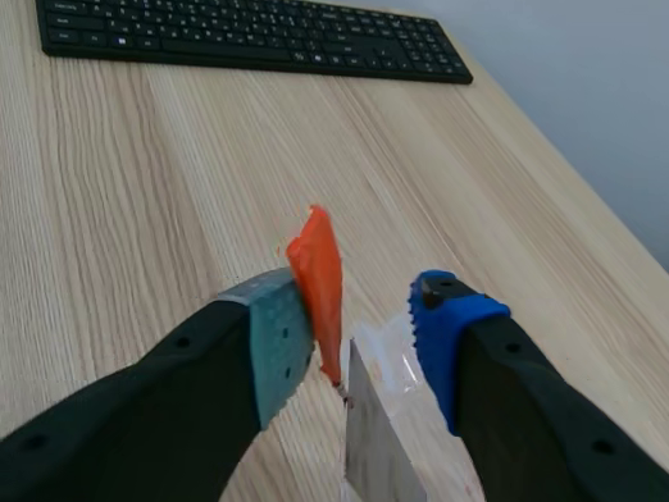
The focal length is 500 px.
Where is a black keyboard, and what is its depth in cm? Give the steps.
Position in the image: (249, 28)
Opposite edges: (36, 11), (448, 38)
Apparent size = sqrt((448 - 36)**2 + (38 - 11)**2) = 413 px
Physical size ~ 40.6 cm
Distance from the camera = focal length * physical size / apparent size = 500 * 40.6 / 413 = 49.2 cm
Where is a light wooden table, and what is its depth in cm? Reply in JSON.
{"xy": [146, 188], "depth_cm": 33.1}
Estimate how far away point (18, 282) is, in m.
0.263
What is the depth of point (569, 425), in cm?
6.8
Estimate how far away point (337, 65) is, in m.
0.491
